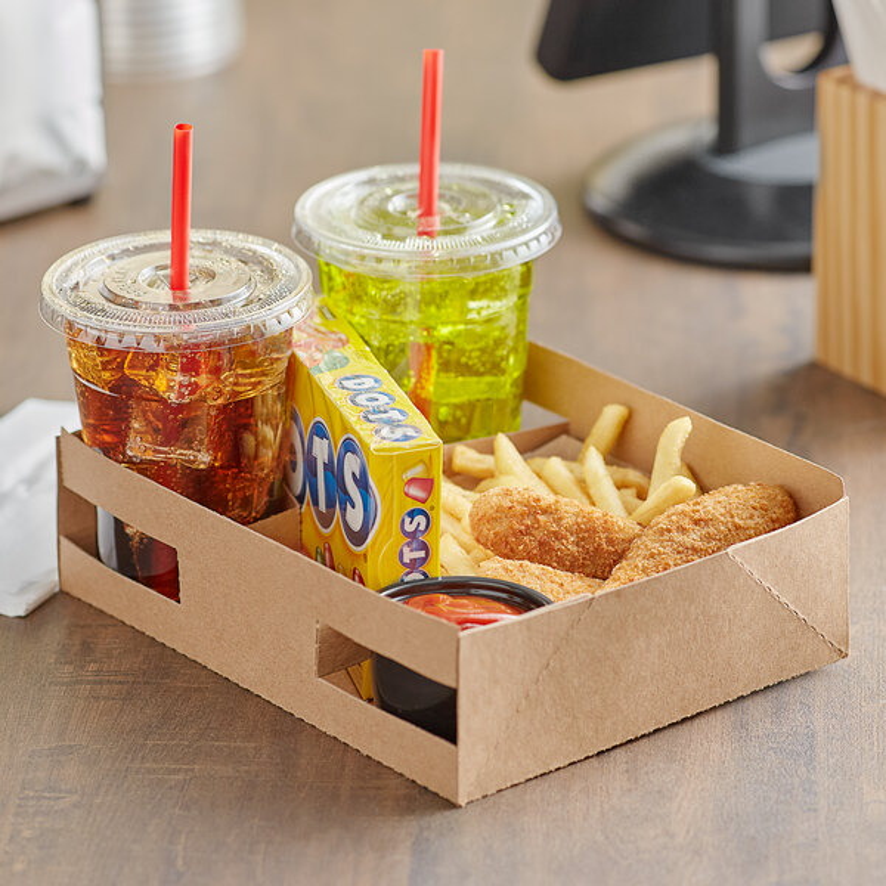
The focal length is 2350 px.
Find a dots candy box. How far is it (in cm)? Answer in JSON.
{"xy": [361, 459], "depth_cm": 88.0}
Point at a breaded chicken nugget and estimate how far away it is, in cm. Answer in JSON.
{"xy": [705, 529], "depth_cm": 90.6}
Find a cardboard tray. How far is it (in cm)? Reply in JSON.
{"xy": [502, 663], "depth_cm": 81.2}
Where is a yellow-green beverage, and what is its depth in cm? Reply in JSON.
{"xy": [434, 282], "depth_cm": 98.6}
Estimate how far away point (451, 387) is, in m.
1.012
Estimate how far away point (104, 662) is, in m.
0.928
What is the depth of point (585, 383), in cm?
102.8
